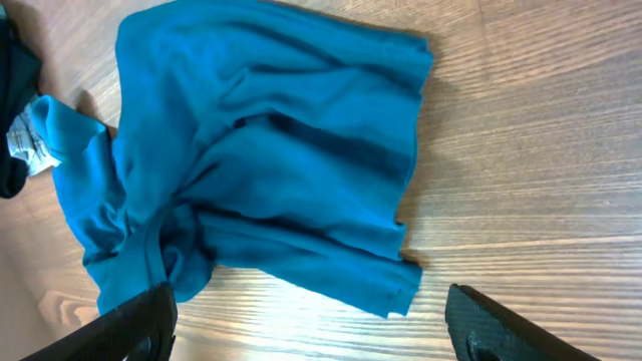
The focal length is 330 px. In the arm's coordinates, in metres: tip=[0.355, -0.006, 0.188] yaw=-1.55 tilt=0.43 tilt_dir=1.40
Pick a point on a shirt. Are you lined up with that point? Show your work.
Shirt: pixel (280, 150)
Going straight down, the gripper lands at: (418, 151)
Gap right in the picture ≈ -0.115 m
Gap up in the picture ≈ -0.011 m
Picture right, in the arm's axes = (cos(yaw), sin(yaw)) = (cos(-1.55), sin(-1.55)) = (0.021, -1.000)
Picture up, in the arm's axes = (-sin(yaw), cos(yaw)) = (1.000, 0.021)
Move = gap right × picture right + gap up × picture up = -0.115 × (0.021, -1.000) + (-0.011) × (1.000, 0.021) = (-0.013, 0.115) m
New position = tip + move = (0.355, -0.006) + (-0.013, 0.115) = (0.342, 0.109) m
Length of the move = √((-0.013)² + 0.115²) = 0.116 m
Lined up (within 0.02 m)? 0.116 ≥ 0.02, so no
